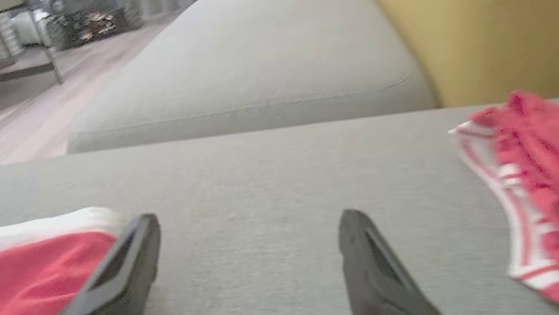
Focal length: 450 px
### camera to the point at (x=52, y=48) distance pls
3164 mm.

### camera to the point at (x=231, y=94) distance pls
645 mm.

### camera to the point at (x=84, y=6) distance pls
3201 mm.

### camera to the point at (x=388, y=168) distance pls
331 mm.

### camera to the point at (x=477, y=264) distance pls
235 mm.

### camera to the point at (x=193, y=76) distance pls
699 mm.

